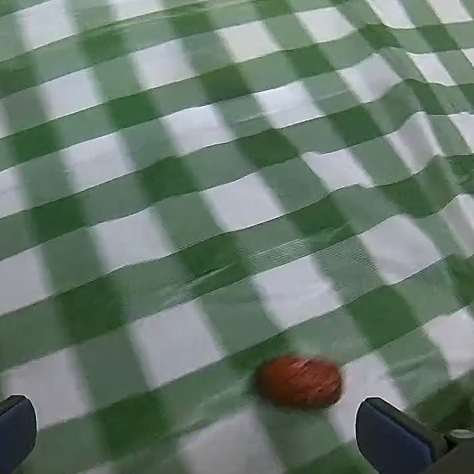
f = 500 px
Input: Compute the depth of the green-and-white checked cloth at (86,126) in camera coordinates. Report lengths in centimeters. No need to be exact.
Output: 28
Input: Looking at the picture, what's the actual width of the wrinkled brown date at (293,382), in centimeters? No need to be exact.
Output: 2
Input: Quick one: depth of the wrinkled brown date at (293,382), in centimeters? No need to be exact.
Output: 19
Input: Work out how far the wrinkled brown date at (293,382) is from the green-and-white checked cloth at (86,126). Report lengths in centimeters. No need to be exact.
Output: 19
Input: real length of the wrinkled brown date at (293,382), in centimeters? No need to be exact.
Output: 4
